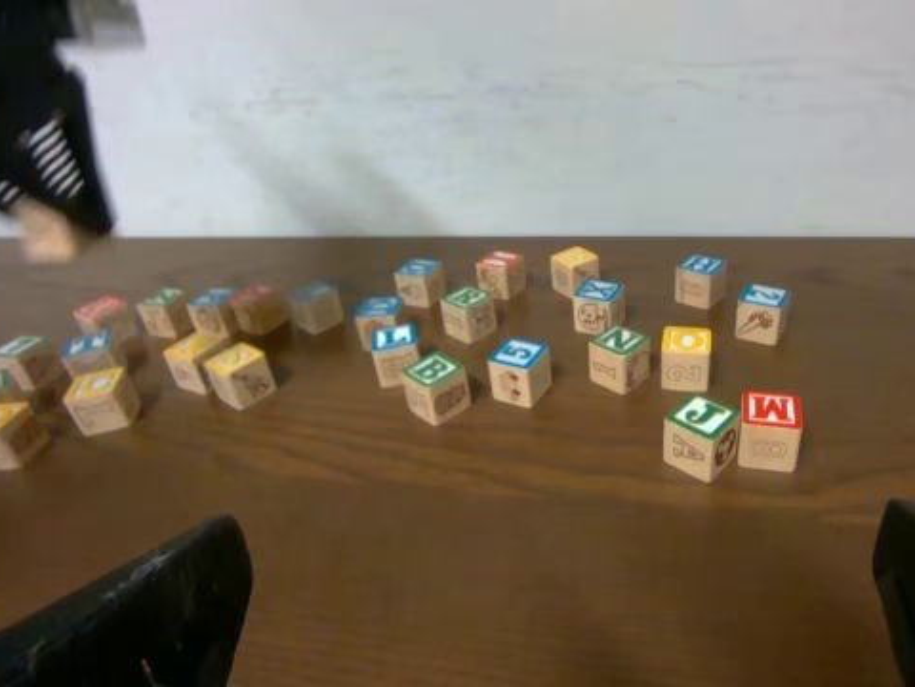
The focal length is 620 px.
> If the small wooden cube seen at (700,422) slid a bit rightward in the camera's view, would the room between it and the gripper become larger or smaller?
[a] larger
[b] smaller
a
> After flipping this image so left swaps with right, is the small wooden cube seen at (700,422) on the right or left?
[a] left
[b] right
a
